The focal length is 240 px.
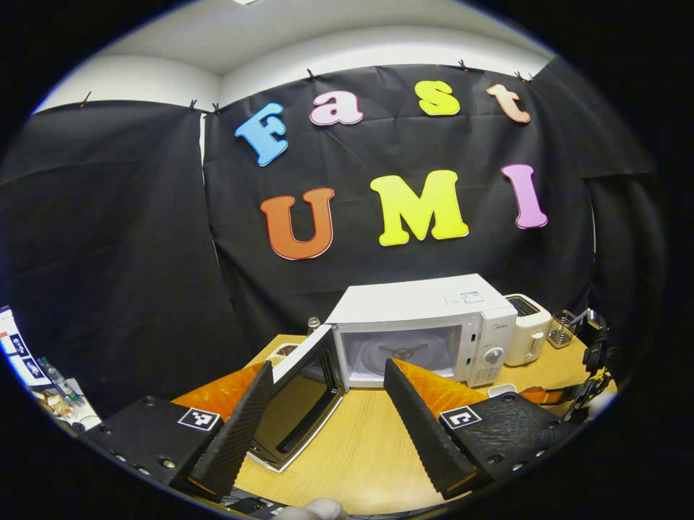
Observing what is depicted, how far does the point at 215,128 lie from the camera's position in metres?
0.815

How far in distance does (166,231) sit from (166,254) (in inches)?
4.11

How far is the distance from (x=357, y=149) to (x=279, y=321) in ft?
2.767

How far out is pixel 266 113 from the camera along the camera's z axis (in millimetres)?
777

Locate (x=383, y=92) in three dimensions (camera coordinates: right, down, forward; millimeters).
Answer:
(166, -786, 707)

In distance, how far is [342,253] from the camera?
84.4 cm

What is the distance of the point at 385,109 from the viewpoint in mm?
726

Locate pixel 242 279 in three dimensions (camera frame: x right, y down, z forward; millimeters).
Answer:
(-436, 94, 892)

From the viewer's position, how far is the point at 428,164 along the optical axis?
754 millimetres

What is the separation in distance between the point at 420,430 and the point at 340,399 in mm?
483

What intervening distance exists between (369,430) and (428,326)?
280 mm

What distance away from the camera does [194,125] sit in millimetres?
740

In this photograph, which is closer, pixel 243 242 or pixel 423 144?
pixel 423 144

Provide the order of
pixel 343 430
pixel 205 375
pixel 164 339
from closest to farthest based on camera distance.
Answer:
pixel 343 430
pixel 164 339
pixel 205 375

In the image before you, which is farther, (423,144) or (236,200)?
(236,200)

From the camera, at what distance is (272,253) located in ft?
2.841

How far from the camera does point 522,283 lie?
2.411ft

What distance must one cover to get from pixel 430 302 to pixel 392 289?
147 millimetres

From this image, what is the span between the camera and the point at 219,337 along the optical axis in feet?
2.699

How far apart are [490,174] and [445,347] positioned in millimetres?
721

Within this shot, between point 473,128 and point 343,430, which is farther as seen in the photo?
point 473,128

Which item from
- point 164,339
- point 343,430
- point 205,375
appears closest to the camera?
point 343,430

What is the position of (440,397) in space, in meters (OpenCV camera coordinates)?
(0.049, 0.079, 0.091)
